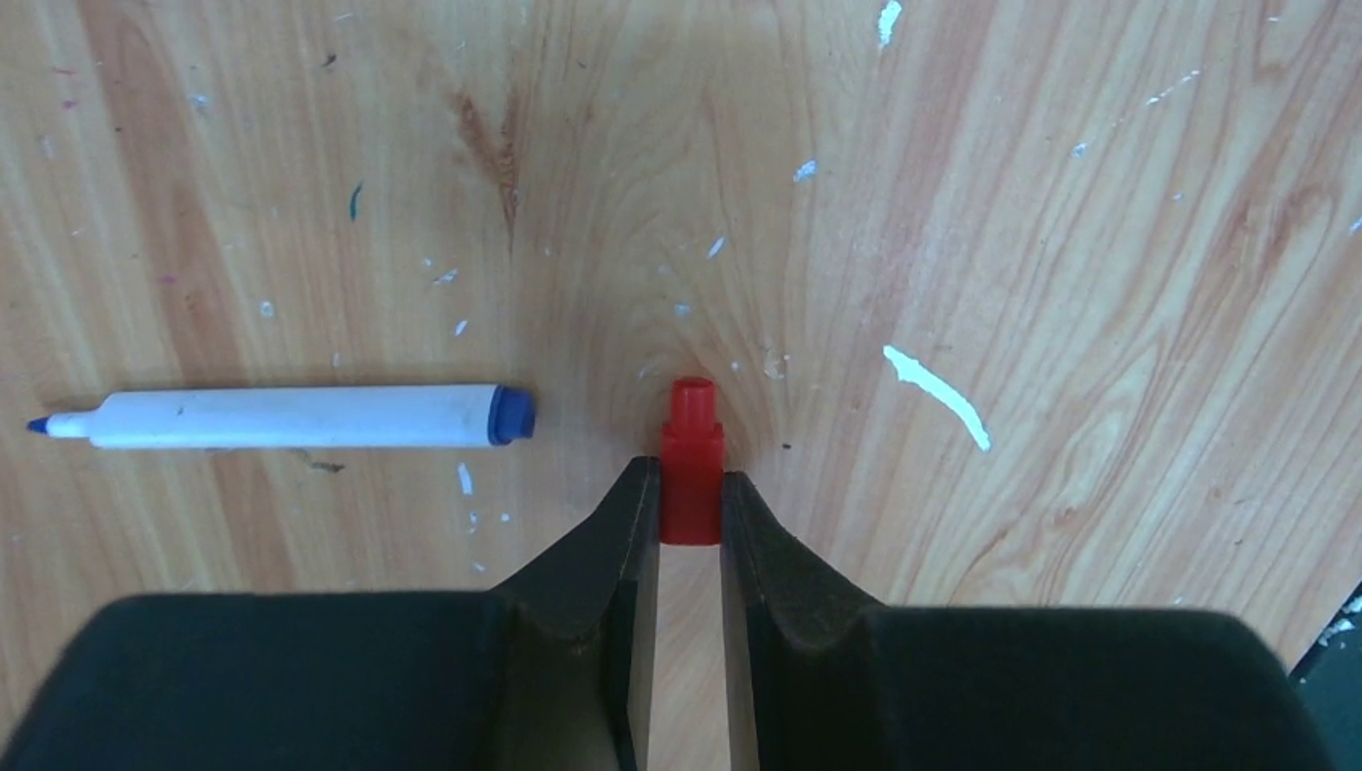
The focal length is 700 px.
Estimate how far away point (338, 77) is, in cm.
11.9
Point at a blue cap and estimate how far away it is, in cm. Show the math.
Location: (513, 402)
Endpoints: (512, 389), (512, 440)
Apparent size = 440 − 389 = 51 px
True size ≈ 1.1 cm
Depth = focal length × true size ÷ apparent size = 700 × 1.1 ÷ 51 = 15.1 cm
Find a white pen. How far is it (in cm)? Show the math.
Location: (347, 416)
Endpoints: (40, 418), (535, 415)
Apparent size = √((535 − 40)² + (418 − 415)²) = 495 px
True size ≈ 10.9 cm
Depth = focal length × true size ÷ apparent size = 700 × 10.9 ÷ 495 = 15.4 cm
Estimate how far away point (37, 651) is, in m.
0.194
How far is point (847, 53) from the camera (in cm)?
11.4
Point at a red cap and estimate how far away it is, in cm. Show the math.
Location: (693, 434)
Endpoints: (692, 378), (692, 543)
Apparent size = 543 − 378 = 165 px
True size ≈ 3.5 cm
Depth = focal length × true size ÷ apparent size = 700 × 3.5 ÷ 165 = 14.8 cm
